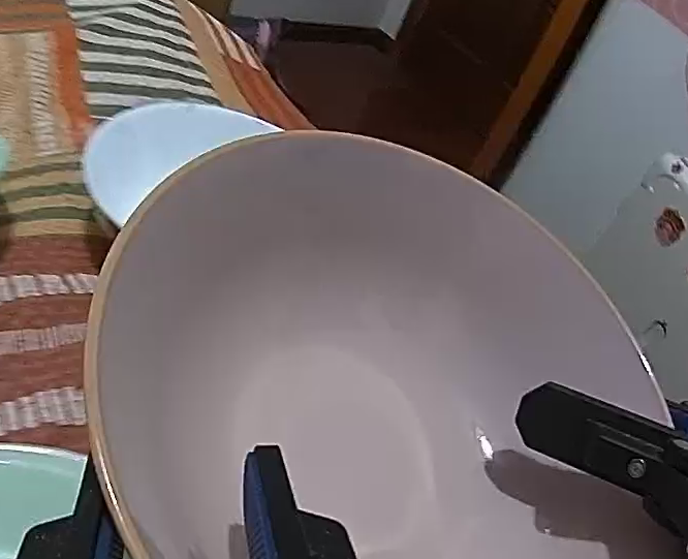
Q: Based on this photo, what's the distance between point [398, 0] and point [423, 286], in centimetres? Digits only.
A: 241.4
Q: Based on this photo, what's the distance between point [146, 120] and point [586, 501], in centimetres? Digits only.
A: 29.4
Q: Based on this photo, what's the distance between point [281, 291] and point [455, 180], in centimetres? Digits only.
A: 6.4
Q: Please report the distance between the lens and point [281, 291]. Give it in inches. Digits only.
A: 6.7
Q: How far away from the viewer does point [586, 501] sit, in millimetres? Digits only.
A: 168
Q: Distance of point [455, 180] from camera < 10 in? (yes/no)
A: Yes.
